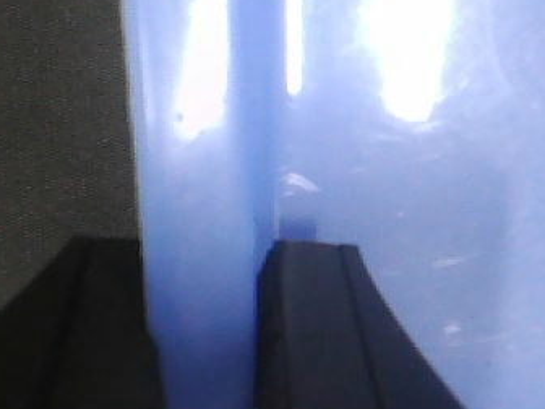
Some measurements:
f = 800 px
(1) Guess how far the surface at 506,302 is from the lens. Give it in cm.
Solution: Roughly 15.7 cm.
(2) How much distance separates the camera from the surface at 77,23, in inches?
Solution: Roughly 10.8 in.
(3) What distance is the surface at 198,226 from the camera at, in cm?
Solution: Roughly 9.7 cm.
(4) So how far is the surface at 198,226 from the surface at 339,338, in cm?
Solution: Roughly 2.1 cm.
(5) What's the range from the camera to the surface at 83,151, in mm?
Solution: Roughly 280 mm.
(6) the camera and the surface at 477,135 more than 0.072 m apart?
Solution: Yes.
